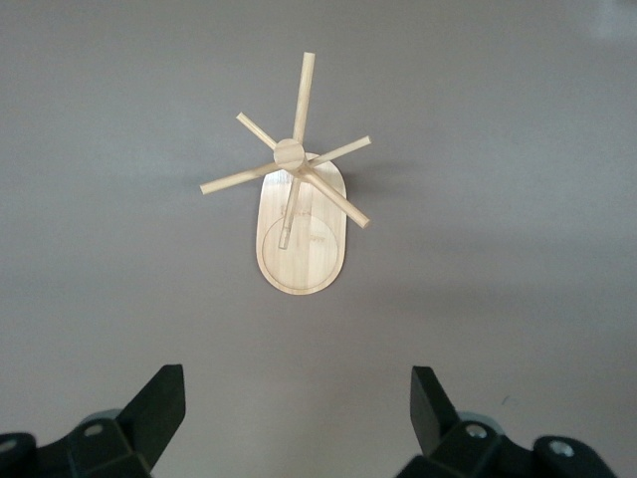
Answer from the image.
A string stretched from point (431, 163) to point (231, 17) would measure 0.373 m.
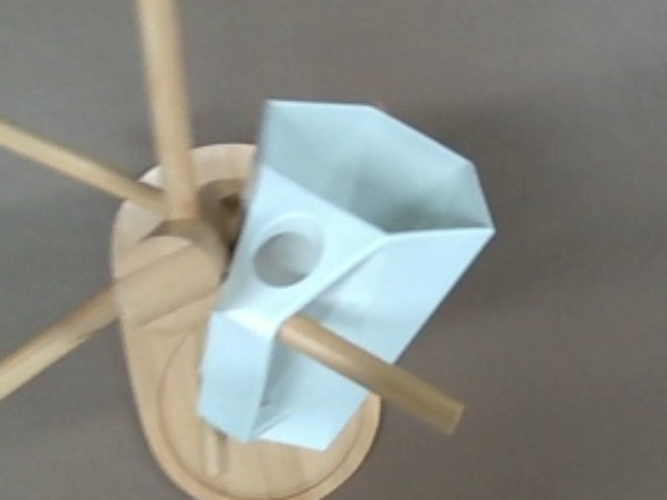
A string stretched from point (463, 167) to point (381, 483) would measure 0.304 m.
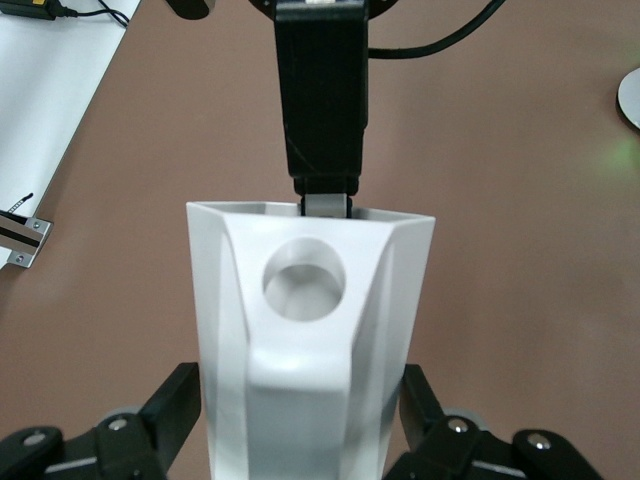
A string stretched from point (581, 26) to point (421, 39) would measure 0.314 m.
